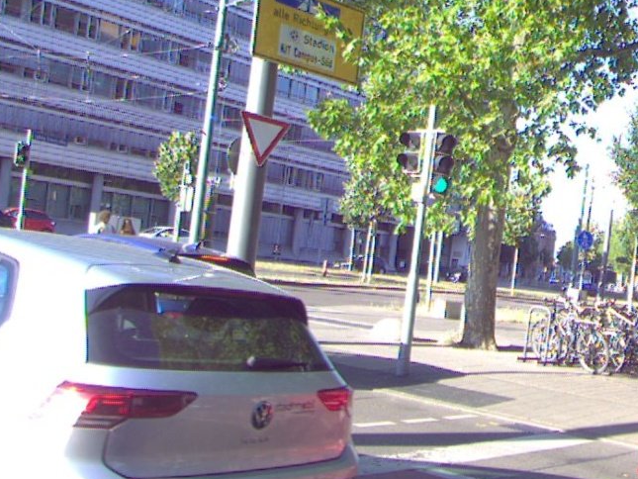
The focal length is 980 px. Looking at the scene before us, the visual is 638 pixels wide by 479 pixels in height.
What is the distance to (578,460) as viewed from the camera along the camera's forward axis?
28.2 feet

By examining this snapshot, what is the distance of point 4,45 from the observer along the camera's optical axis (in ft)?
213

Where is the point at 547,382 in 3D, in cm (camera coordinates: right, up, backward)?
(321, -195, -1353)

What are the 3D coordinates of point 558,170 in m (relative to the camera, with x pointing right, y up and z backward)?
(3.87, 1.10, -15.59)

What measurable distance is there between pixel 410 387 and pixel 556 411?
206 cm

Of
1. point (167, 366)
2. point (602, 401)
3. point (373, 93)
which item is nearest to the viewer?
point (167, 366)

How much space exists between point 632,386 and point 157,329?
11500 mm

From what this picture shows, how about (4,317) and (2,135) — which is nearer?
(4,317)

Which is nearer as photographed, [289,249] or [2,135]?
[2,135]

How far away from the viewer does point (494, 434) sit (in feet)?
31.6

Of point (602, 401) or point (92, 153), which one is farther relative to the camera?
point (92, 153)

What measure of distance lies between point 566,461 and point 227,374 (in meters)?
5.53

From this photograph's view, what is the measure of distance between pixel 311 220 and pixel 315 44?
6200 centimetres

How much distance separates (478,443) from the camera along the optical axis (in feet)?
30.0

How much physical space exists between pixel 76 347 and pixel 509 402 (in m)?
8.70

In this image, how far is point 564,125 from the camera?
15.7 metres

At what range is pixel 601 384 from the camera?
1380 centimetres

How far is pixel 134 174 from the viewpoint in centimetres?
7114

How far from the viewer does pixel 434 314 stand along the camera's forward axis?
2735 centimetres

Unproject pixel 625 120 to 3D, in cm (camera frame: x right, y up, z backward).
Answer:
(1199, 462, -3733)

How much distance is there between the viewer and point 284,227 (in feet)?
270

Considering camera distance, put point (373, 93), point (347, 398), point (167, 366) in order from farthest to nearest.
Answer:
1. point (373, 93)
2. point (347, 398)
3. point (167, 366)

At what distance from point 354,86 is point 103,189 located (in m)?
56.3
